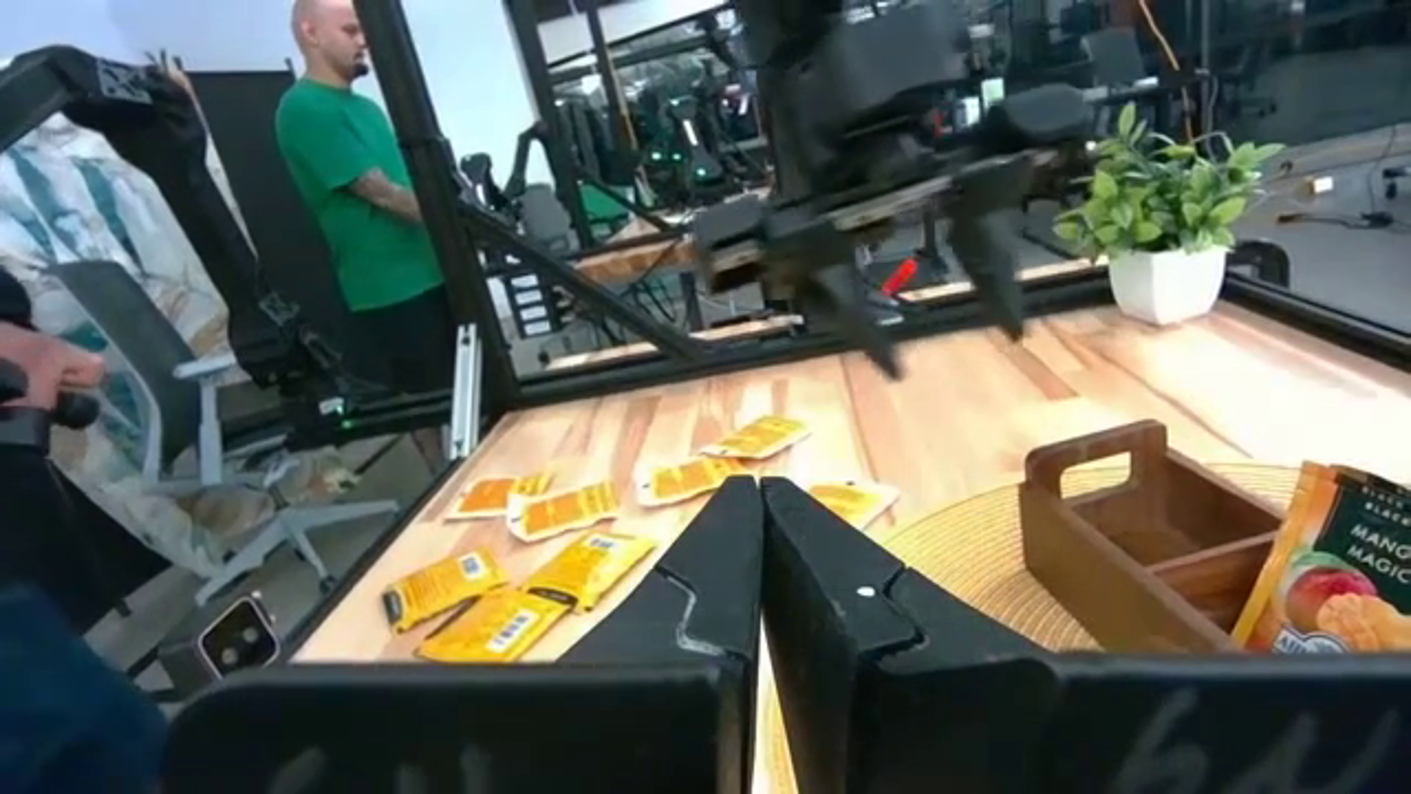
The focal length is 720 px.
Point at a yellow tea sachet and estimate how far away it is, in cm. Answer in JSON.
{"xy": [464, 576], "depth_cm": 47.9}
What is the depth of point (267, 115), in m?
3.16
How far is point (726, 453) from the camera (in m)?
0.57
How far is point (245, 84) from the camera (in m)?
3.08
